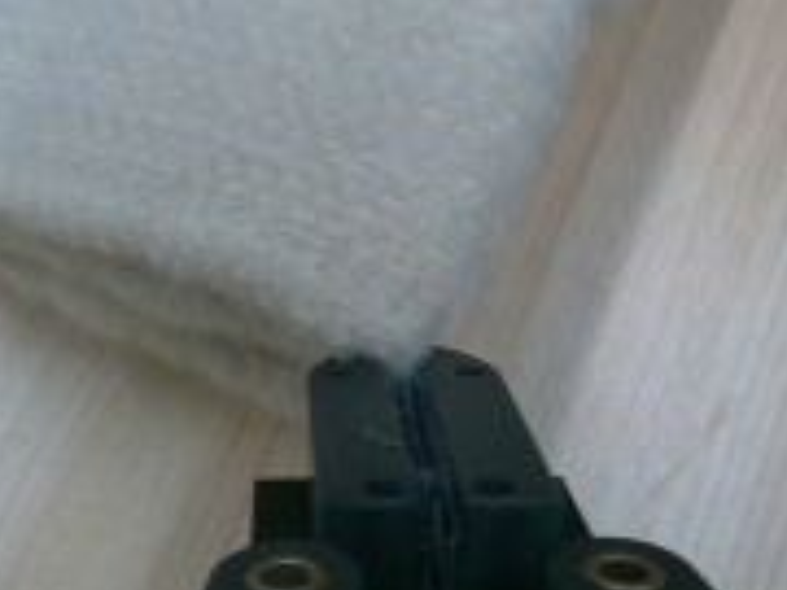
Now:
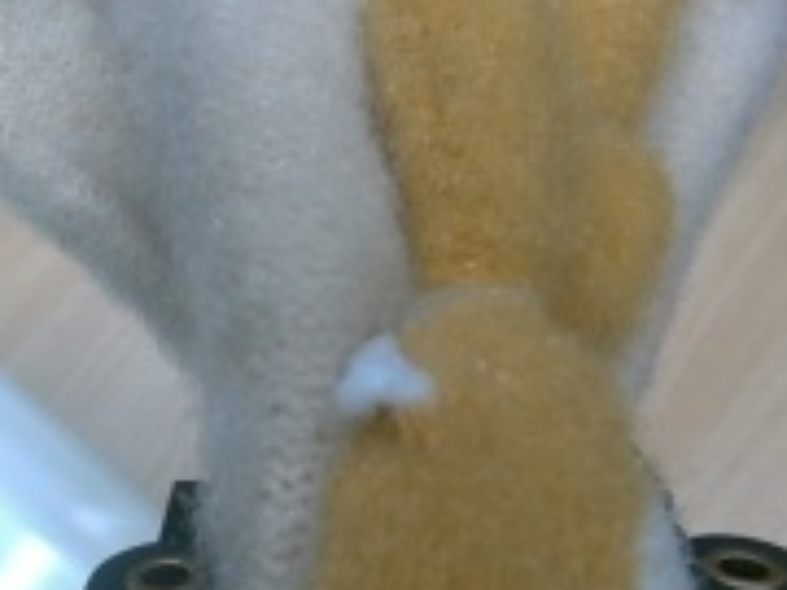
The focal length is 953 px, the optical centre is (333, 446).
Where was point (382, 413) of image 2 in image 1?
moved
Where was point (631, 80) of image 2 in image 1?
moved
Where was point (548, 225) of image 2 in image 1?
moved
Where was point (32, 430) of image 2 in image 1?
out of view
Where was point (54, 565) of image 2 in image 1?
out of view
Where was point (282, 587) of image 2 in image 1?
moved
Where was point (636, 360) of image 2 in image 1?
moved
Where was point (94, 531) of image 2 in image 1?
out of view
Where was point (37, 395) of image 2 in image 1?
out of view
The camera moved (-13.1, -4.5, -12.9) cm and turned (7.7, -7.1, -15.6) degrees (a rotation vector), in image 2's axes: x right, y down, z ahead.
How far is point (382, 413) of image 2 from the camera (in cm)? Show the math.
In image 1: it moved, so can't triangulate
Depth ≈ 7.4 cm
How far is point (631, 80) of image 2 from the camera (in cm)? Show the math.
In image 1: it moved, so can't triangulate
Depth ≈ 9.8 cm
